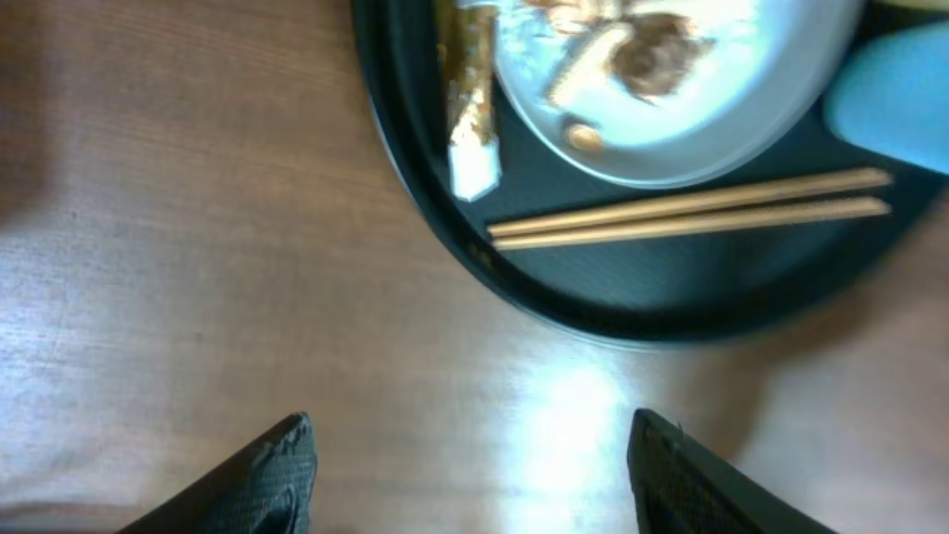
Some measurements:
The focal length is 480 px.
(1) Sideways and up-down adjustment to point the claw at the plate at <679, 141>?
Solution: 0.110 metres right, 0.020 metres up
